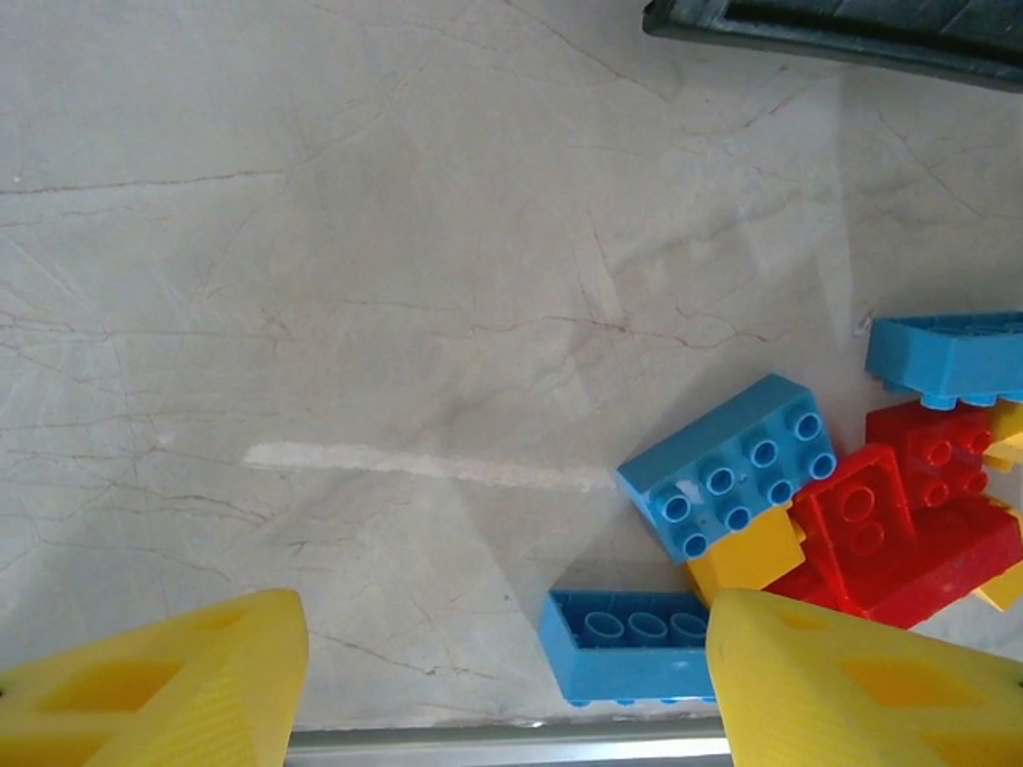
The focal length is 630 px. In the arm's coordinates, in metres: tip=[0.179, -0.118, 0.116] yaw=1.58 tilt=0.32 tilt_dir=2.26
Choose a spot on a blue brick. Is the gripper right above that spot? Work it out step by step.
Blue brick: pixel (616, 646)
Going straight down, the gripper lands at: (420, 419)
Offset right in the picture ≈ 0.057 m
Offset up in the picture ≈ -0.075 m
Picture right, in the arm's axes = (cos(yaw), sin(yaw)) = (cos(1.58), sin(1.58)) = (-0.009, 1.000)
Picture up, in the arm's axes = (-sin(yaw), cos(yaw)) = (-1.000, -0.009)
Move = offset right * picture right + offset up * picture up = 0.057 * (-0.009, 1.000) + (-0.075) * (-1.000, -0.009) = (0.074, 0.058) m
New position = tip + move = (0.179, -0.118) + (0.074, 0.058) = (0.253, -0.060) m
Distance to move = sqrt(0.074^2 + 0.058^2) = 0.094 m
Lined up (within 0.02 m)? 0.094 >= 0.02, so no
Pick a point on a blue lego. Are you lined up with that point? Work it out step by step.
Blue lego: pixel (737, 464)
Going straight down, the gripper lands at: (420, 419)
Offset right in the picture ≈ 0.095 m
Offset up in the picture ≈ -0.016 m
Picture right, in the arm's axes = (cos(yaw), sin(yaw)) = (cos(1.58), sin(1.58)) = (-0.009, 1.000)
Picture up, in the arm's axes = (-sin(yaw), cos(yaw)) = (-1.000, -0.009)
Move = offset right * picture right + offset up * picture up = 0.095 * (-0.009, 1.000) + (-0.016) * (-1.000, -0.009) = (0.015, 0.095) m
New position = tip + move = (0.179, -0.118) + (0.015, 0.095) = (0.194, -0.023) m
Distance to move = sqrt(0.015^2 + 0.095^2) = 0.096 m
Lined up (within 0.02 m)? 0.096 >= 0.02, so no
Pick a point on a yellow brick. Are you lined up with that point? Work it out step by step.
Yellow brick: pixel (752, 558)
Going straight down, the gripper lands at: (420, 419)
Offset right in the picture ≈ 0.108 m
Offset up in the picture ≈ -0.053 m
Picture right, in the arm's axes = (cos(yaw), sin(yaw)) = (cos(1.58), sin(1.58)) = (-0.009, 1.000)
Picture up, in the arm's axes = (-sin(yaw), cos(yaw)) = (-1.000, -0.009)
Move = offset right * picture right + offset up * picture up = 0.108 * (-0.009, 1.000) + (-0.053) * (-1.000, -0.009) = (0.052, 0.108) m
New position = tip + move = (0.179, -0.118) + (0.052, 0.108) = (0.231, -0.010) m
Distance to move = sqrt(0.052^2 + 0.108^2) = 0.120 m
Lined up (within 0.02 m)? 0.120 >= 0.02, so no
